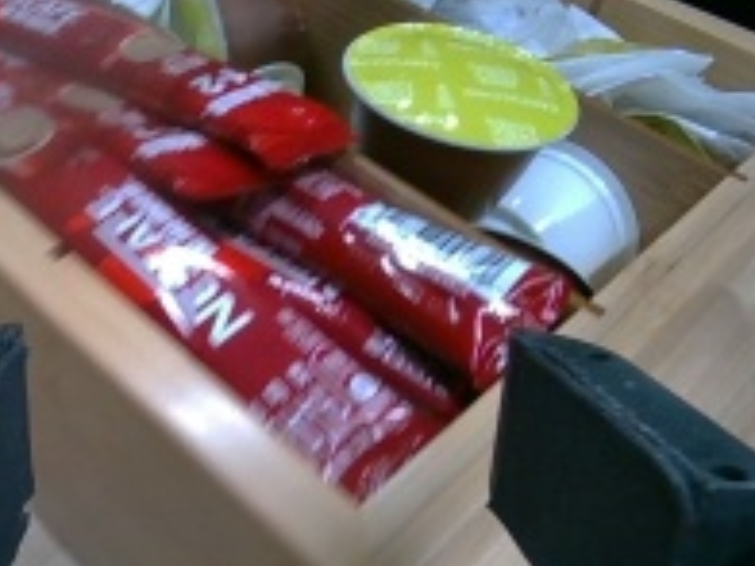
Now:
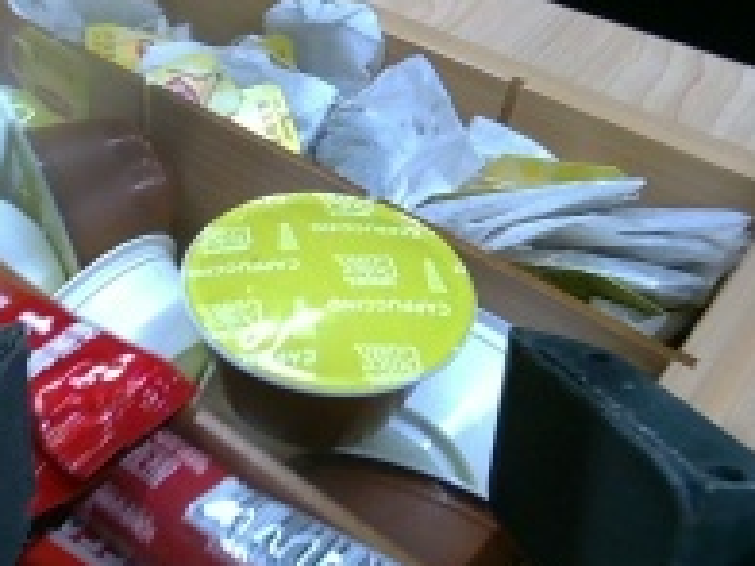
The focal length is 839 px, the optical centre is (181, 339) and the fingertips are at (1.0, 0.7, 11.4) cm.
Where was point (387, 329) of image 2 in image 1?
[510, 113]
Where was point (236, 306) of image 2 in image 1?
[390, 84]
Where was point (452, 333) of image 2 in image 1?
[562, 122]
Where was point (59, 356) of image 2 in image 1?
[255, 96]
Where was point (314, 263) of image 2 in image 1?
[452, 66]
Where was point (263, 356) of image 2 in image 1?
[414, 117]
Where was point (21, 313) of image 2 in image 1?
[220, 69]
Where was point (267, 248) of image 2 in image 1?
[413, 53]
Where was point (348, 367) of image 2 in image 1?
[481, 131]
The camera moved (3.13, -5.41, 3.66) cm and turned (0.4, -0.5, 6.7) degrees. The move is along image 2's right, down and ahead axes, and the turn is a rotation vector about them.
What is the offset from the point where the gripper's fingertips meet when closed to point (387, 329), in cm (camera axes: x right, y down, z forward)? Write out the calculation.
Match in image 1: (510, 113)
Lens distortion: small
With the camera's turn undone = (510, 113) rotated by (-0.4, 0.5, -6.7) degrees = (489, 81)
Disparity in y = 81 - 329 = -248 px
Pixels from centre = 81 - 339 = -258 px
Depth = (focal length · move down - pixels from centre · move ahead) / disparity = (839 · (-5.41) - (-258) · 3.66) / (-248) = (-4538.99 - (-944.28)) / (-248) = -3594.71 / (-248) = 14.5 cm
Right of the camera = (x - centre x) · depth / focal length = (387 - 181) · 14.5 / 839 = 3.6 cm
Down from the camera = (y - centre y) · depth / focal length = (329 - 339) · 14.5 / 839 = -0.2 cm
From the fingertips = (right, down, depth) - fingertips = (3.6, -0.2, 14.5) - (1.0, 0.7, 11.4) = (2.6, -0.9, 3.1) cm
Would the fingertips close on that exact spot? no
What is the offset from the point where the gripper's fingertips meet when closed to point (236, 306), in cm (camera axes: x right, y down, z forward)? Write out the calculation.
Match in image 1: (390, 84)
Lens distortion: small
With the camera's turn undone = (390, 84) rotated by (-0.4, 0.5, -6.7) degrees = (366, 67)
Disparity in y = 67 - 306 = -239 px
Pixels from centre = 67 - 339 = -272 px
Depth = (focal length · move down - pixels from centre · move ahead) / disparity = (839 · (-5.41) - (-272) · 3.66) / (-239) = (-4538.99 - (-995.52)) / (-239) = -3543.47 / (-239) = 14.8 cm
Right of the camera = (x - centre x) · depth / focal length = (236 - 181) · 14.8 / 839 = 1.0 cm
Down from the camera = (y - centre y) · depth / focal length = (306 - 339) · 14.8 / 839 = -0.6 cm
From the fingertips = (right, down, depth) - fingertips = (1.0, -0.6, 14.8) - (1.0, 0.7, 11.4) = (0.0, -1.3, 3.4) cm
Would the fingertips close on that exact spot? no
